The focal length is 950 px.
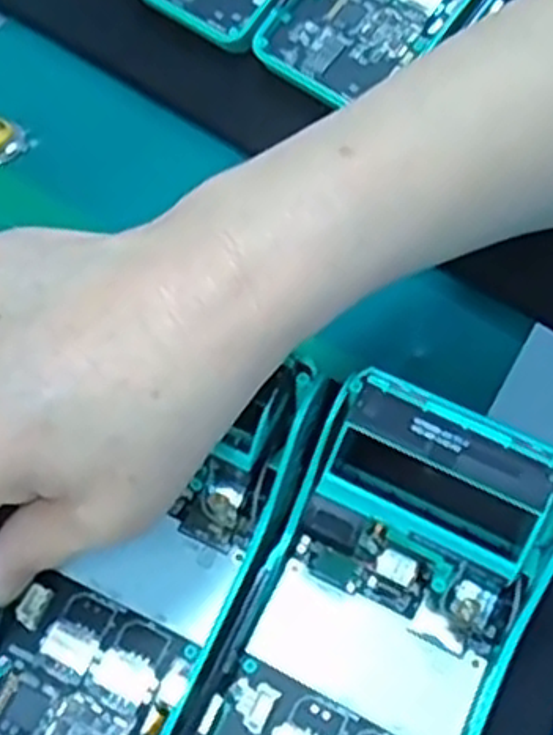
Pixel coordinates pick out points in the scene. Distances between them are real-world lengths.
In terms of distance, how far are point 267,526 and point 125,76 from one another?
252mm

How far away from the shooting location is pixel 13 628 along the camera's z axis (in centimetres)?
31.0

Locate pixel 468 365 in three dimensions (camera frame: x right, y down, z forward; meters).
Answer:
(0.078, -0.002, 0.395)

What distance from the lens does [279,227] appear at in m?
0.25

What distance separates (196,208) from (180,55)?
20.5 cm

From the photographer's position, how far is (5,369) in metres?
0.24

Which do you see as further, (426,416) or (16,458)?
(426,416)

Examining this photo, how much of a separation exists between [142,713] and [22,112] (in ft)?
0.95

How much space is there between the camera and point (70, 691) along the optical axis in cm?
30.3

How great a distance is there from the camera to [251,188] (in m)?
0.27

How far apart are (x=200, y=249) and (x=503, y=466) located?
108 mm

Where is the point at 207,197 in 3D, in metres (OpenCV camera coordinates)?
(-0.020, -0.050, 0.272)

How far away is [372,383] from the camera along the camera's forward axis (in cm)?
29.3

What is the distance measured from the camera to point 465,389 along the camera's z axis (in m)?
0.40

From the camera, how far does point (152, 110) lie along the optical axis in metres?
0.45

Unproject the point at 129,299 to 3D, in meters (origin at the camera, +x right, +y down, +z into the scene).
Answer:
(-0.039, -0.019, 0.252)

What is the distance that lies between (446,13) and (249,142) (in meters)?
0.10

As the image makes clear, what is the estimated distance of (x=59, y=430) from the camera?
0.24 m

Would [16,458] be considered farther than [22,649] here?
No

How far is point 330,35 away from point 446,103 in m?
0.18
